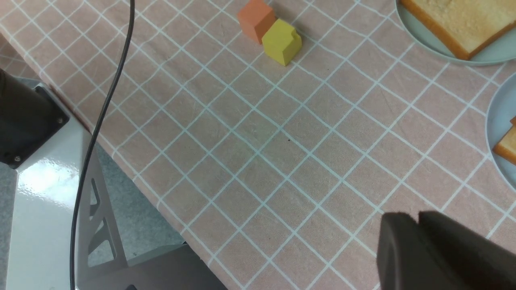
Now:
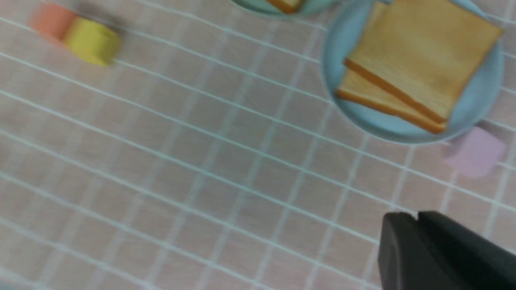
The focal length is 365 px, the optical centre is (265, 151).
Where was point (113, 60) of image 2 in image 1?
[291, 61]
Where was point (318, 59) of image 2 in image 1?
[484, 112]
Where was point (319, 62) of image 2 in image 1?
[485, 114]
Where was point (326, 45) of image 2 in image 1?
[497, 100]
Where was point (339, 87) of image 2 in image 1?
[500, 142]
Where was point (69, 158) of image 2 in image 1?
[231, 130]
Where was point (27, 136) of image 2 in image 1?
[203, 102]
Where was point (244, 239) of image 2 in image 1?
[361, 253]
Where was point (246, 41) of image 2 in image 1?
[415, 75]
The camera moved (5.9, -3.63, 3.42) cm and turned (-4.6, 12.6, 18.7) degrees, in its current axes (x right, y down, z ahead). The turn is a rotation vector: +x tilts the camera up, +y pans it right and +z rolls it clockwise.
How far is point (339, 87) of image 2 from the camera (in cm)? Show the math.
Same point in image 1: (500, 142)
Lens distortion: small
Corrected for the turn = (500, 142) rotated by (4.6, -12.6, -18.7) degrees = (385, 59)
Disparity in x = 385 - 339 = 46 px
Pixels from centre = 385 - 265 = 120 px
Depth = (focal length · move right - pixels from centre · move ahead) / disparity = (365 · 5.9 - 120 · 3.42) / 46 = (2153.5 - 410.4) / 46 = 1743.1 / 46 = 37.9 cm
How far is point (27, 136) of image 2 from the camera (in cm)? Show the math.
Same point in image 1: (203, 102)
Lens distortion: small
Corrected for the turn = (203, 102) rotated by (4.6, -12.6, -18.7) degrees = (97, 106)
Disparity in x = 97 - 27 = 70 px
Pixels from centre = 97 - 265 = -168 px
Depth = (focal length · move right - pixels from centre · move ahead) / disparity = (365 · 5.9 - (-168) · 3.42) / 70 = (2153.5 - (-574.56)) / 70 = 2728.06 / 70 = 39.0 cm
